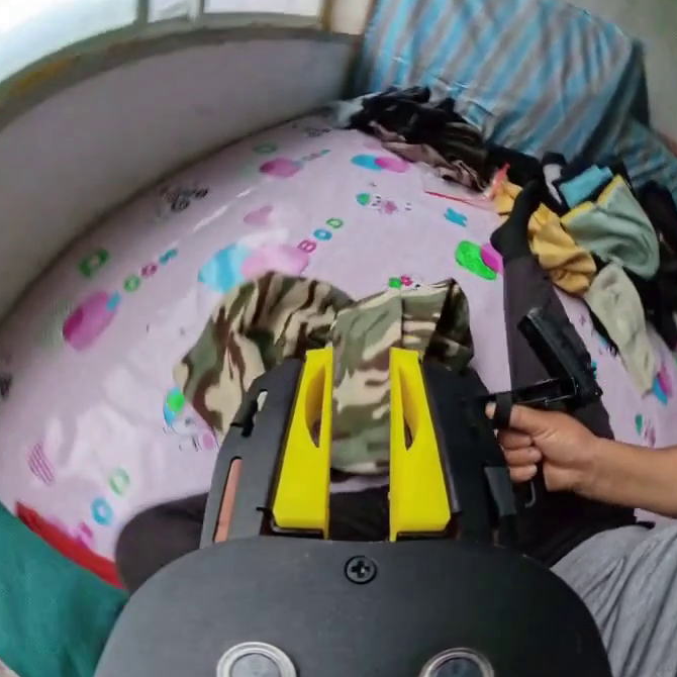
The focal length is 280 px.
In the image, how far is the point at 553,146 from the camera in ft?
3.654

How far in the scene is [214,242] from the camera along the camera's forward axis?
0.798 m

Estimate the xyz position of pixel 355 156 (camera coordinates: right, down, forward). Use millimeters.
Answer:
(68, -856, 1190)

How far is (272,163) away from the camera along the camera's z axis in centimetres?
107.6

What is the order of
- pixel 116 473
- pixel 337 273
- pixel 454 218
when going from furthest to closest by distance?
1. pixel 454 218
2. pixel 337 273
3. pixel 116 473

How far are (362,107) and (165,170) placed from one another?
1.103m

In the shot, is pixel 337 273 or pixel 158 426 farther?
pixel 337 273

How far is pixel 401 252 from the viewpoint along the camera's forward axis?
86.0 centimetres

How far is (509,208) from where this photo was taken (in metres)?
1.050

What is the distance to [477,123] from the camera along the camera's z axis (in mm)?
1270

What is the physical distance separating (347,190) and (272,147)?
50.1 cm

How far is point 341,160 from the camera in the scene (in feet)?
3.769

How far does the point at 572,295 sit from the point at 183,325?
52.45 inches

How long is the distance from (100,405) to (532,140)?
219.3cm

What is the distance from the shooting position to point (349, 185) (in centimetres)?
103.5

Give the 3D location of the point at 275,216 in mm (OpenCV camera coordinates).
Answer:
(-208, -399, 881)

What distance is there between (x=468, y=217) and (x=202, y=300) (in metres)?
1.025

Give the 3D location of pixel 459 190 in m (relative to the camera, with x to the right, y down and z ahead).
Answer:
(0.547, -0.693, 1.153)

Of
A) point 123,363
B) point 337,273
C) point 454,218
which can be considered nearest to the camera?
point 123,363

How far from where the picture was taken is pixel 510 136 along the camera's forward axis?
1.229m

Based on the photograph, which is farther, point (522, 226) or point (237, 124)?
point (237, 124)

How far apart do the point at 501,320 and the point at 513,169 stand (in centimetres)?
111.8

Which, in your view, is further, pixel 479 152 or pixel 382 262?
pixel 479 152
